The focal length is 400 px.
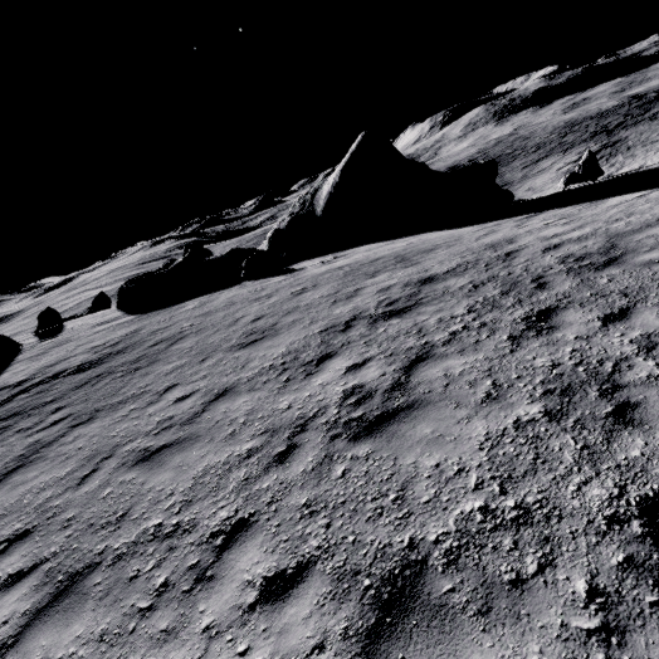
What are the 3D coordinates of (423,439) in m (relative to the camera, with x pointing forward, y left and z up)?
(5.03, -1.17, -1.38)

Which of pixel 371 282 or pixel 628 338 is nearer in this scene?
pixel 628 338

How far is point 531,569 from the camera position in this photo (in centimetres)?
322

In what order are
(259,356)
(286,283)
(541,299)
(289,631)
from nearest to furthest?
(289,631) < (541,299) < (259,356) < (286,283)

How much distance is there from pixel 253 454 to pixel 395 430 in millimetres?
2188

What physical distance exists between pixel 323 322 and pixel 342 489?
5858 millimetres

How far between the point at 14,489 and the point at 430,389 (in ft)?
26.7

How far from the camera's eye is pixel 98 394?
442 inches

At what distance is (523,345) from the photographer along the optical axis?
6161mm

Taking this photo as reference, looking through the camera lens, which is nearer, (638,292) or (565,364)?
(565,364)

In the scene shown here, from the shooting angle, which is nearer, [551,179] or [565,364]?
[565,364]

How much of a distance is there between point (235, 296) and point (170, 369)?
6.28 m

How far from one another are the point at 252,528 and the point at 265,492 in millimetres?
541

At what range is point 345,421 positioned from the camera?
5.95 meters

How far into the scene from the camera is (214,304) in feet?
54.4

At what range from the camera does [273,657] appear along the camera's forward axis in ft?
10.9

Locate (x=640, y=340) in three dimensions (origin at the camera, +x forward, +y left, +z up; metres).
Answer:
(5.29, -4.08, -0.14)

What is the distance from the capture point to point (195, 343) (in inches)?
487

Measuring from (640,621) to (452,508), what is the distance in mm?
1568

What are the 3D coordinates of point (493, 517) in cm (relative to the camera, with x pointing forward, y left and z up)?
(374, -153, -175)

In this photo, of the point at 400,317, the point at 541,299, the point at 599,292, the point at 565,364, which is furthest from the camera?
the point at 400,317

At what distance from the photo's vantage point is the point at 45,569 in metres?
5.34

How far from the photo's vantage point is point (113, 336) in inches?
694
